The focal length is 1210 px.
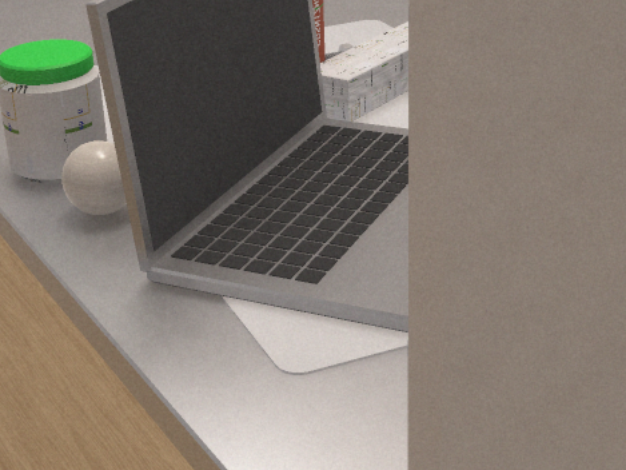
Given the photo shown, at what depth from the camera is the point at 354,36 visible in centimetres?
131.7

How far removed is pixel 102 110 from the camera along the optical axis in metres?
1.00

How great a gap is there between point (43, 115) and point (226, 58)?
167 mm

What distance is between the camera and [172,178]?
2.755ft

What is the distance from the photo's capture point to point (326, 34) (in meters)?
1.33

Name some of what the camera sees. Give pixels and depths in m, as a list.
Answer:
- laptop (248, 139): 0.937 m
- ball (94, 179): 0.897 m
- jar (48, 106): 0.956 m

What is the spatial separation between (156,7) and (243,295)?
0.662ft

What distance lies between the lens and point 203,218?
88.2cm

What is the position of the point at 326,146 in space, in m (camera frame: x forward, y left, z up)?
(1.003, -0.011, 0.074)

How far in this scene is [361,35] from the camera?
132.0cm

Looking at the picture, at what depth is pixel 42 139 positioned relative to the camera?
0.97 m

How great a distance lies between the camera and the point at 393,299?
2.527ft

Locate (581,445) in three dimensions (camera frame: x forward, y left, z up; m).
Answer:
(0.447, -0.099, -0.078)

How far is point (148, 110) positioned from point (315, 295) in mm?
168
